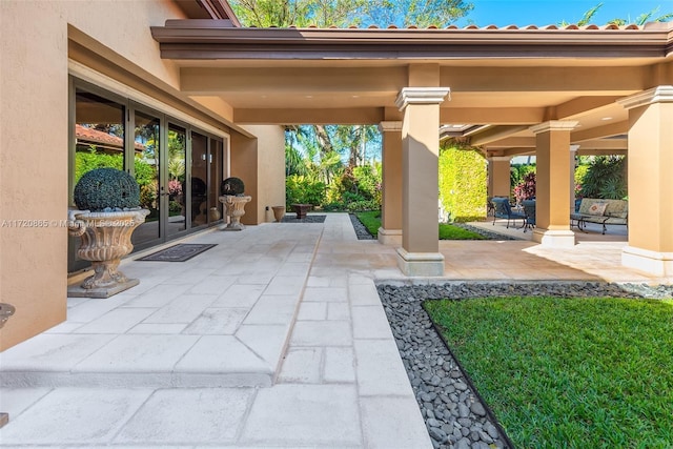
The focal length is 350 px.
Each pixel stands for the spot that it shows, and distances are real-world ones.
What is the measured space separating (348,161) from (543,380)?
70.4ft

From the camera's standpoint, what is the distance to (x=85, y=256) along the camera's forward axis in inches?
154

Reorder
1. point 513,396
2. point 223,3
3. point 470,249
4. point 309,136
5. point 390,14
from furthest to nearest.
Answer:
point 309,136 > point 390,14 > point 470,249 > point 223,3 > point 513,396

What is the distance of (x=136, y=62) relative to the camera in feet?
14.4

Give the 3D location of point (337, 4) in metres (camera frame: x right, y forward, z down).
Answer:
(0.02, 16.06, -10.22)

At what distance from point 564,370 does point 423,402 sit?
1174mm

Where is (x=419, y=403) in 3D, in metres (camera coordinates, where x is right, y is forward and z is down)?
(0.56, 2.32, 1.20)

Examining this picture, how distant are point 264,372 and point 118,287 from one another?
9.07 ft

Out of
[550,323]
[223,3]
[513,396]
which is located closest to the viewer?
[513,396]

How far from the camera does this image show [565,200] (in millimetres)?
8148

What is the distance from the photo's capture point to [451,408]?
2273mm

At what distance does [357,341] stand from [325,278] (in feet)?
6.81

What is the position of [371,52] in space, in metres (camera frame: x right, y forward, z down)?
(0.49, 4.82, -2.41)

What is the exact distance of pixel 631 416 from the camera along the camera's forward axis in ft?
6.91

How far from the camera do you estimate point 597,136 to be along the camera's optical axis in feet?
32.8

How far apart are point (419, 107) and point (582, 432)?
14.0 ft

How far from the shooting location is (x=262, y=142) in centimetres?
1184

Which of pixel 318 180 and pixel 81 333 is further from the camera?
pixel 318 180

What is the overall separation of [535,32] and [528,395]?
4579 millimetres

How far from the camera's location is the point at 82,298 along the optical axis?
156 inches

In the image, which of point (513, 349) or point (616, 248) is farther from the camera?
point (616, 248)

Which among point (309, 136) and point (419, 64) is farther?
point (309, 136)

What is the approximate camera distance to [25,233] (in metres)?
2.83
